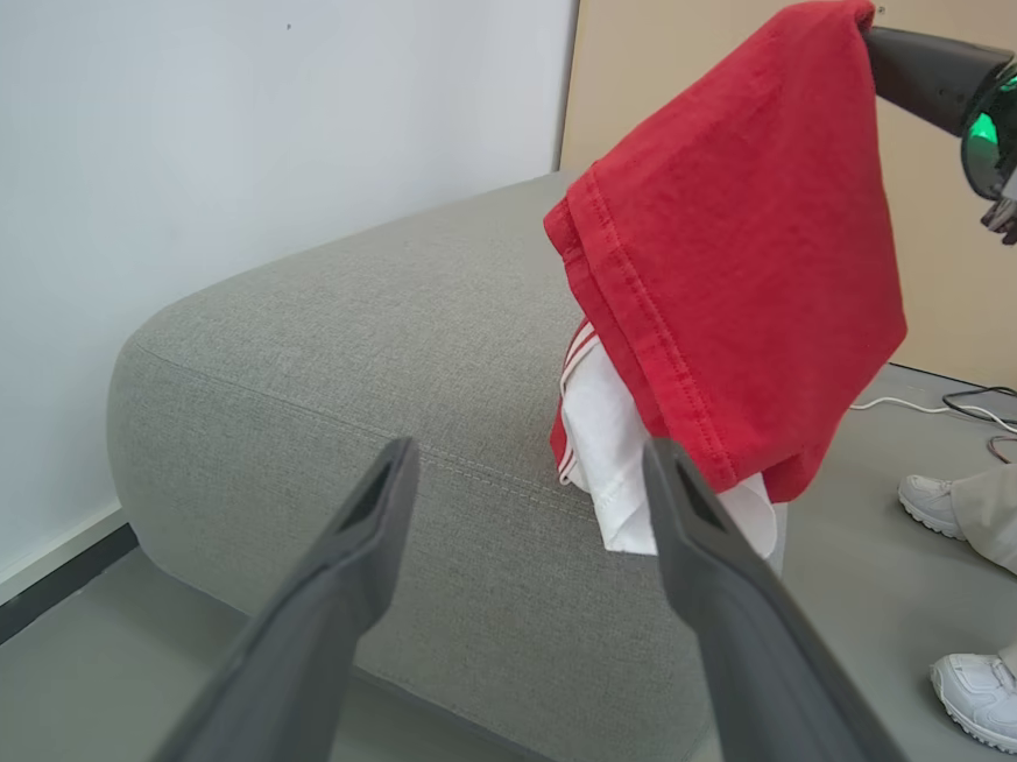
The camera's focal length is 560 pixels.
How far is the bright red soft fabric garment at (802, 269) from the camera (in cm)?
23.3
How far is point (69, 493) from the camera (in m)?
0.561
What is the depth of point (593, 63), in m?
1.277
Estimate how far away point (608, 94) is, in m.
1.298
